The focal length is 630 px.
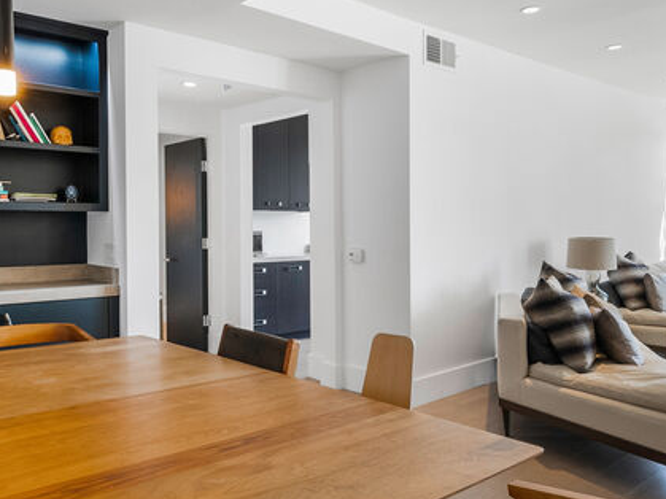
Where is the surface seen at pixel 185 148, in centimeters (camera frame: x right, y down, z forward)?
(-150, -102, 617)

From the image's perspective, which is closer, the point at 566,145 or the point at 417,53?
the point at 417,53

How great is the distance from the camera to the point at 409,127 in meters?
4.30

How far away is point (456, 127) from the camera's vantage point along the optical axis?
15.4 ft

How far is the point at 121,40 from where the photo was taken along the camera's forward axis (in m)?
3.60

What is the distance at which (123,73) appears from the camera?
11.8 feet

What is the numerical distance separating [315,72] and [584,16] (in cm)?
188

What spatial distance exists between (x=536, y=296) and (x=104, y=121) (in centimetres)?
272

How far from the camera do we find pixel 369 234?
459 cm

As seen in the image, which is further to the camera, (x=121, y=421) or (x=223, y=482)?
(x=121, y=421)

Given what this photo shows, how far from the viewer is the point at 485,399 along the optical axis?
4.45 metres

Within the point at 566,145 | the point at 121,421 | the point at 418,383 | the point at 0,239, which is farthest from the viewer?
the point at 566,145

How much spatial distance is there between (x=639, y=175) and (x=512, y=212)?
8.67ft

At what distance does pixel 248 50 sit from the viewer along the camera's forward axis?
4.21 m

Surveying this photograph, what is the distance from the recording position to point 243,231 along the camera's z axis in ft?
20.1

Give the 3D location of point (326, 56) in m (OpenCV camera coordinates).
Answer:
(-0.07, -1.35, 4.36)

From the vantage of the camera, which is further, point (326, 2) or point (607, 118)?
point (607, 118)

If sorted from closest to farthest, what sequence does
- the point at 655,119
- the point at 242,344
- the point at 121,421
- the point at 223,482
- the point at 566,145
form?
the point at 223,482
the point at 121,421
the point at 242,344
the point at 566,145
the point at 655,119

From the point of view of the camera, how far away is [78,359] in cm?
217

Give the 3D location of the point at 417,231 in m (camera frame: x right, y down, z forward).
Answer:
(0.55, -0.14, 4.35)

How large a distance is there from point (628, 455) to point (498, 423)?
0.76m

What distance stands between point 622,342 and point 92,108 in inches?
132

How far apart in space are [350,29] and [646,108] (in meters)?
4.70
